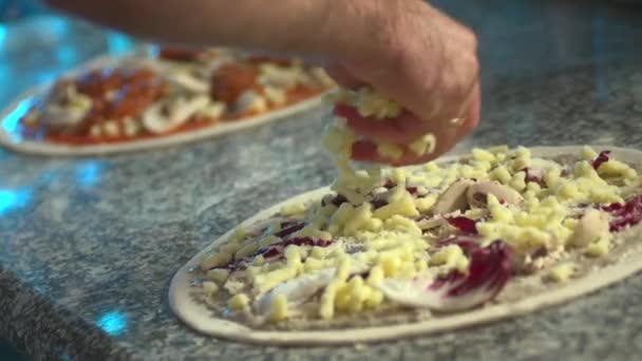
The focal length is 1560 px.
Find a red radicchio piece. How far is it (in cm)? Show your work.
Location: (457, 283)
Opposite edges: (391, 300), (511, 266)
Span in pixels = √((511 − 391)² + (300 − 266)²) = 125 px
Physical span ≈ 6.7 cm
Distance from the camera = focal length × physical span ÷ span in pixels = 1560 × 6.7 ÷ 125 = 83.6 cm
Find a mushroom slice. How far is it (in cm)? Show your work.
Location: (171, 113)
Opposite edges: (143, 125), (208, 99)
Span in pixels = √((208 − 143)² + (125 − 99)²) = 70 px
Physical span ≈ 6.1 cm
Distance from the camera = focal length × physical span ÷ span in pixels = 1560 × 6.1 ÷ 70 = 135.9 cm
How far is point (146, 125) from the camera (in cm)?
135.3
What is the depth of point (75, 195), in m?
1.211
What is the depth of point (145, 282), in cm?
98.1
